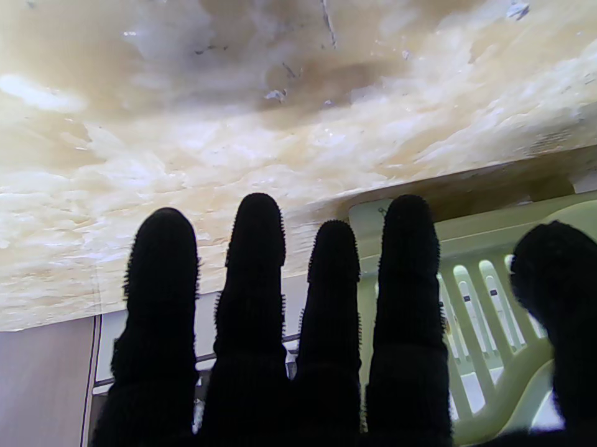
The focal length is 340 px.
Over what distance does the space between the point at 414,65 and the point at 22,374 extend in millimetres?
762

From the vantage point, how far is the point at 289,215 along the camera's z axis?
0.983ft

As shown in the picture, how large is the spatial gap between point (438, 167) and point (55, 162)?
23.5 centimetres

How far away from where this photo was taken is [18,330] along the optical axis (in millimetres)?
634

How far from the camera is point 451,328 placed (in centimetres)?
23.4

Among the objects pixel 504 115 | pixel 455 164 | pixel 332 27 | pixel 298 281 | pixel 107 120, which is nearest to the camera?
pixel 332 27

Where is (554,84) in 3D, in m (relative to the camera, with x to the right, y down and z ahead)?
(0.135, -0.074, 0.167)

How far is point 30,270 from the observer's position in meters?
0.33

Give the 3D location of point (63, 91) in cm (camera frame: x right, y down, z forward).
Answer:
(-8.5, -4.8, 13.0)

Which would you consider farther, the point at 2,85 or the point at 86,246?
the point at 86,246

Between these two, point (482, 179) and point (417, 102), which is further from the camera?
point (482, 179)

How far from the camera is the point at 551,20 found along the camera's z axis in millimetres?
126

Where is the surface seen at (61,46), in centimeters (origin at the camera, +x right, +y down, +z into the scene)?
(-7.4, -5.6, 11.2)

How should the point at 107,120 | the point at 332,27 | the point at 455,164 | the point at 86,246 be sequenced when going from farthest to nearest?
the point at 86,246 > the point at 455,164 > the point at 107,120 > the point at 332,27

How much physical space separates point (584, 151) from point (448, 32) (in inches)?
8.97

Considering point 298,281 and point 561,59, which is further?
point 298,281

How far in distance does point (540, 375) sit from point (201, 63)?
0.26m

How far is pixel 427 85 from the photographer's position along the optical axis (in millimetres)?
156

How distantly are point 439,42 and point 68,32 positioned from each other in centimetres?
12.9

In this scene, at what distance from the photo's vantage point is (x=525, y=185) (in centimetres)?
32.9

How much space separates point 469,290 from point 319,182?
0.14m

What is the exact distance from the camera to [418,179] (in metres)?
0.27

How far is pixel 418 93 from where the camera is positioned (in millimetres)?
160
